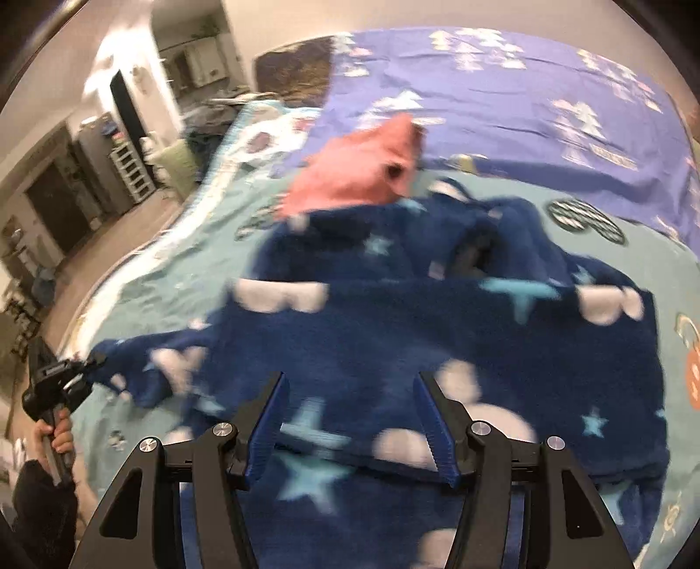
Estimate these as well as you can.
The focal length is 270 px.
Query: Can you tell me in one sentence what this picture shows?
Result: A navy fleece item patterned with stars and pale rounded shapes is spread out on a bed, with a salmon-colored cloth and a purple patterned fabric behind it, while a hand on the left holds a black gripper that is grasping part of the fleece.
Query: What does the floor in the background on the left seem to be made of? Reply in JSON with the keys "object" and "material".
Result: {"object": "floor", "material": "wood or wood-look planks"}
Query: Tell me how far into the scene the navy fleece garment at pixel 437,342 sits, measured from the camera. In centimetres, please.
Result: The camera sees the navy fleece garment at pixel 437,342 at a depth of 17 cm.
